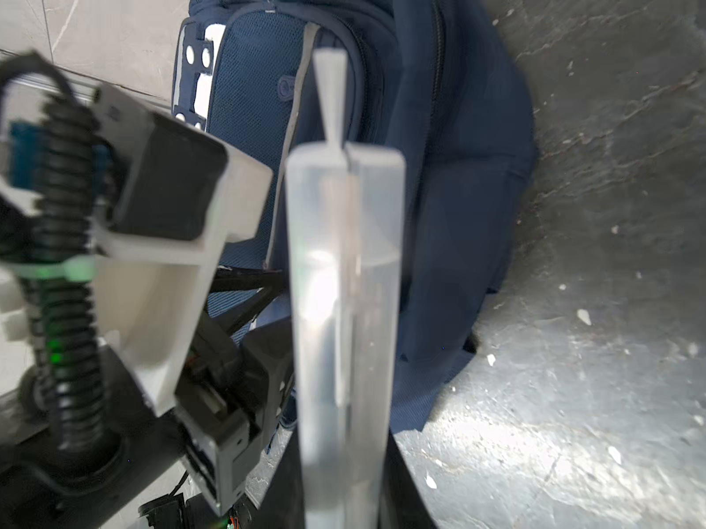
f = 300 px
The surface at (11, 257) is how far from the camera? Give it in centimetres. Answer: About 5.9 centimetres.
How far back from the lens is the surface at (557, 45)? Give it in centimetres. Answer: About 14.6 centimetres.
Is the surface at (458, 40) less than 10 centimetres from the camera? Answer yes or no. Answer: No.
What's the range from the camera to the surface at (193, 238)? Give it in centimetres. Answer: About 8.7 centimetres.
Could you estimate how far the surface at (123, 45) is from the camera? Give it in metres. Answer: About 0.579 metres.
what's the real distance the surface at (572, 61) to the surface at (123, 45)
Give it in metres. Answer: About 0.784 metres.
